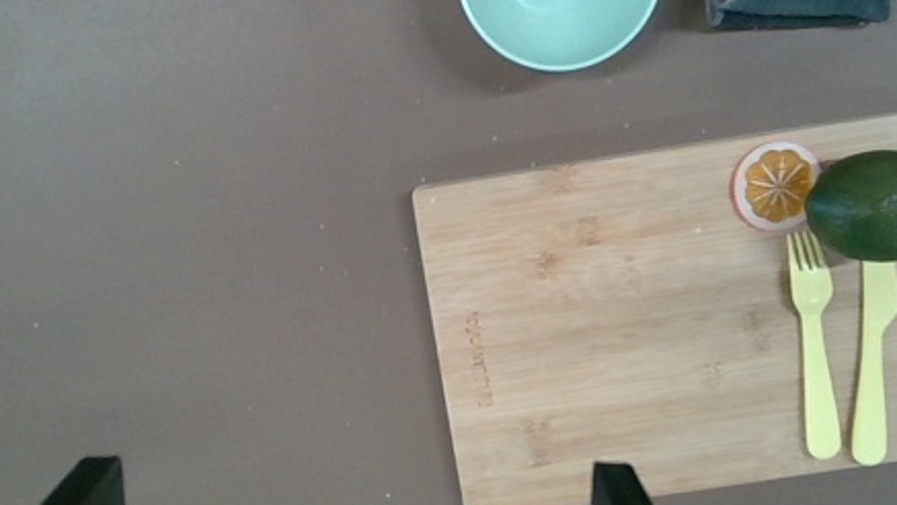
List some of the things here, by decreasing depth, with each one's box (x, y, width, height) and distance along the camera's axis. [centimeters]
yellow fork: [786, 230, 56, 230], 51.0 cm
orange citrus slice: [733, 142, 86, 88], 50.3 cm

